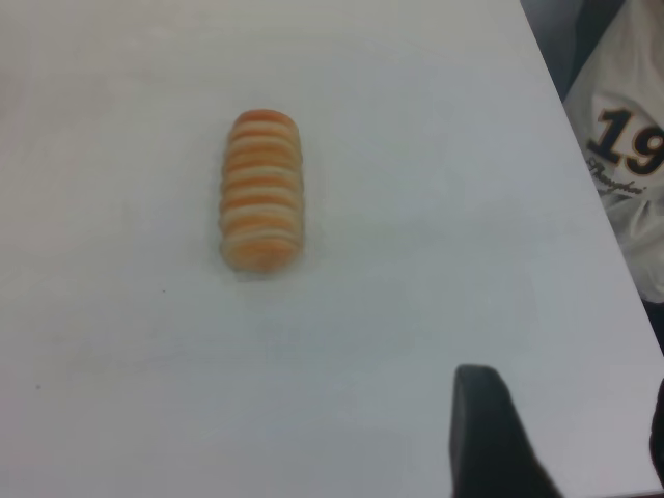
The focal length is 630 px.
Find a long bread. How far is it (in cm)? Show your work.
Location: (261, 191)
Endpoints: (220, 191), (303, 191)
Apparent size = 303 − 220 = 83 px
True size ≈ 6.4 cm
Distance from the camera = focal length × true size / apparent size = 630 × 6.4 / 83 = 48.6 cm
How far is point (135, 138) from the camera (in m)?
0.538
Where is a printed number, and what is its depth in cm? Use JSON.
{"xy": [623, 155], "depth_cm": 65.6}
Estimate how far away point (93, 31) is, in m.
0.600
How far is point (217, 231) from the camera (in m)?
0.494
